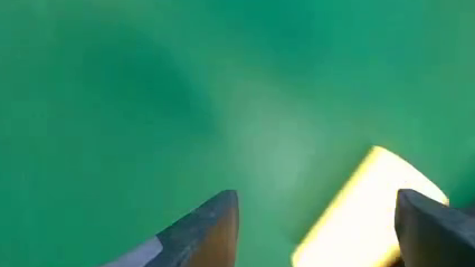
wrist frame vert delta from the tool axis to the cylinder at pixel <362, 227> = 41 mm down.
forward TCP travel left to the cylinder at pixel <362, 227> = 50 mm.
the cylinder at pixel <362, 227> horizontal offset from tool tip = 25 mm right.
